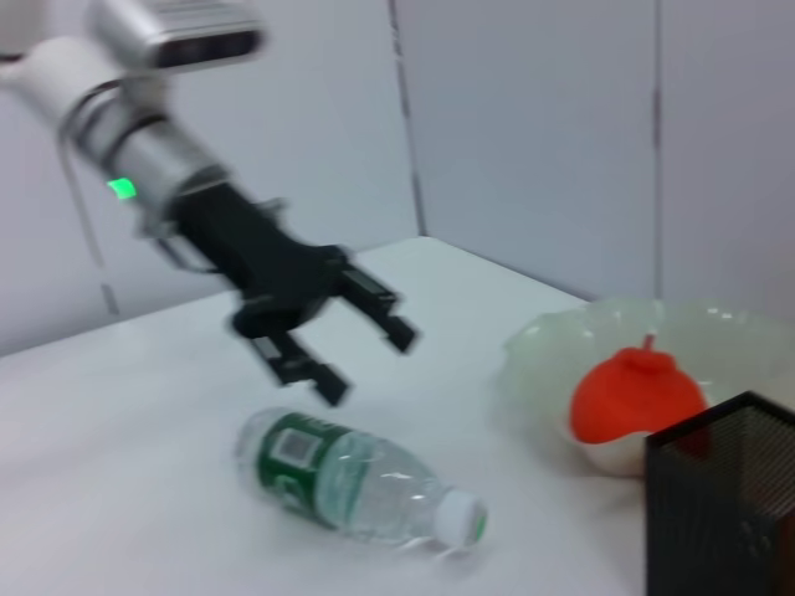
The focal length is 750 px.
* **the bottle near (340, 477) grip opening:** 6cm
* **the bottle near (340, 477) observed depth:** 45cm
